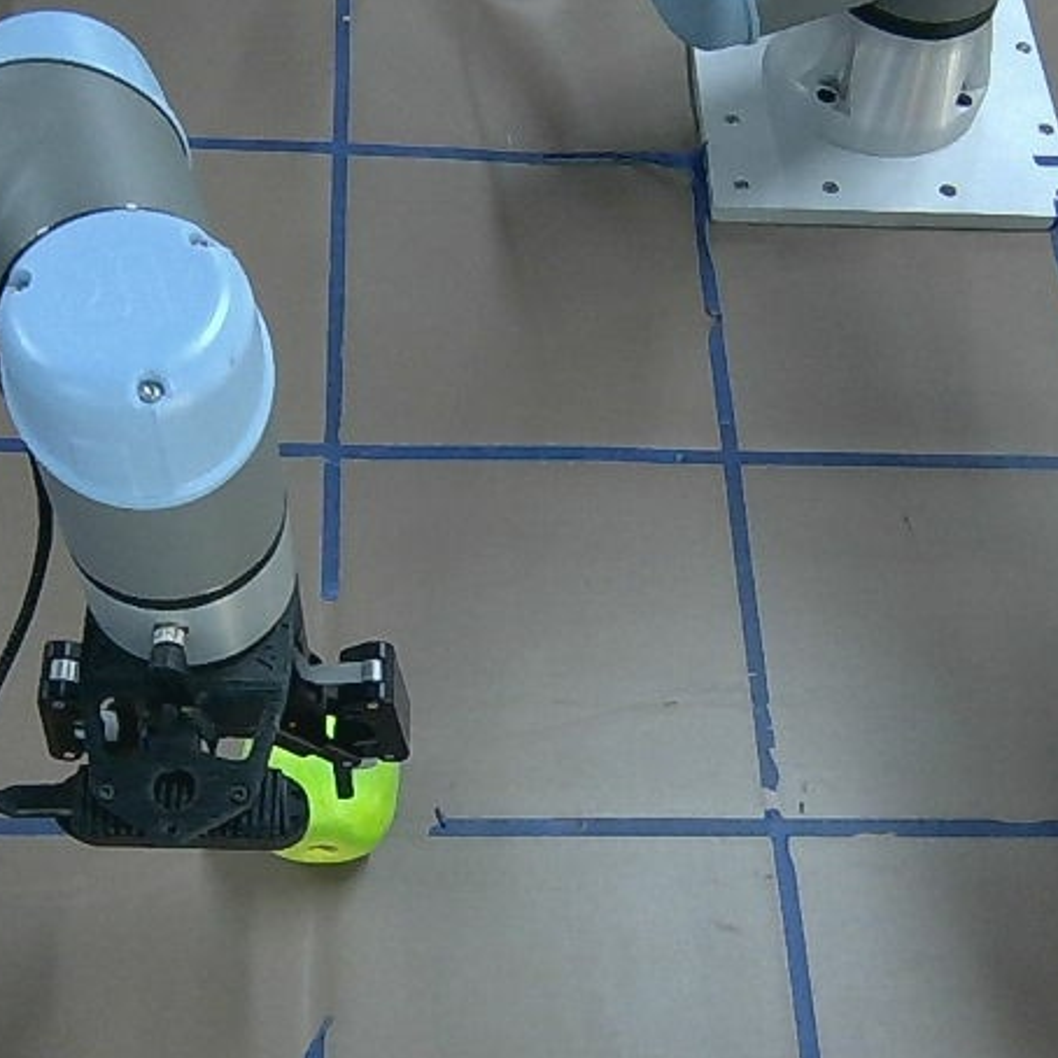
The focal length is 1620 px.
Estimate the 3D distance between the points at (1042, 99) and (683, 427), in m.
0.396
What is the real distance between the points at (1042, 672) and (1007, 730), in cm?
4.3
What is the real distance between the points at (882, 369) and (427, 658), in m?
0.359
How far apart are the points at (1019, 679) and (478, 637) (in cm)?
30.6
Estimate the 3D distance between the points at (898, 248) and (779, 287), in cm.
9.3
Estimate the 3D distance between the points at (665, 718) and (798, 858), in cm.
10.4
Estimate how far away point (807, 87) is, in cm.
109.4
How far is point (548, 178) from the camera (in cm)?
109.0
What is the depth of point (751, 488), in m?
0.977
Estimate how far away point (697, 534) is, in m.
0.951
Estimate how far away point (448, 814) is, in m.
0.861
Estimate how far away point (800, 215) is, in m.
1.081
